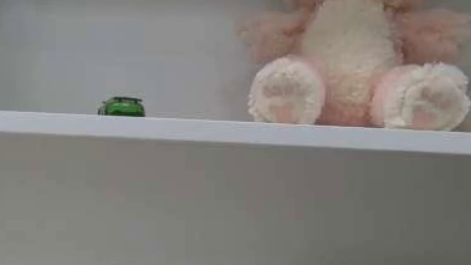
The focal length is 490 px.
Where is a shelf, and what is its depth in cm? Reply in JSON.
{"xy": [180, 130], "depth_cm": 41.3}
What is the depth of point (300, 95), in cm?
44.1
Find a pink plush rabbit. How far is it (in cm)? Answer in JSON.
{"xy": [351, 31], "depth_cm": 51.0}
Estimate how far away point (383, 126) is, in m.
0.453
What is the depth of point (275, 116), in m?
0.452
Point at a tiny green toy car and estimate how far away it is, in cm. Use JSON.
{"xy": [121, 106], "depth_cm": 47.5}
